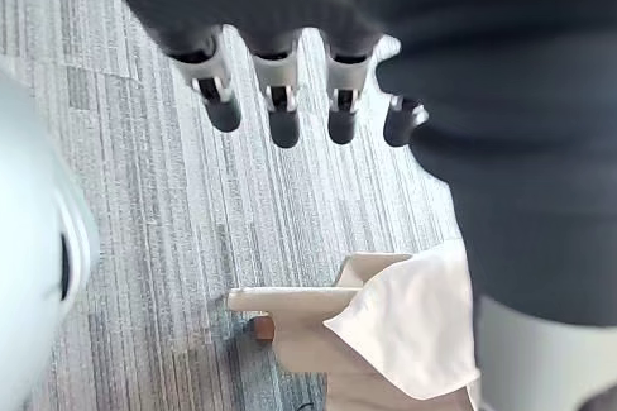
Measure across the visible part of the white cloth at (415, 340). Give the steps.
True size ≈ 13.6 cm
Edges: (387, 267), (437, 394)
Size in pixels = √((437 − 387)² + (394 − 267)²) = 136 px
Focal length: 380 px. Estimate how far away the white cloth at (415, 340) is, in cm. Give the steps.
Distance = focal length × true size / size in pixels = 380 × 13.6 / 136 = 38.0 cm
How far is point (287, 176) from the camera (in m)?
0.856
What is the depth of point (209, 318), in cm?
65.6
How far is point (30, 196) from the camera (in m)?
0.116
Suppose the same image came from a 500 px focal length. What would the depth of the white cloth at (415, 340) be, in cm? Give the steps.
Distance = focal length × true size / size in pixels = 500 × 13.6 / 136 = 50.0 cm
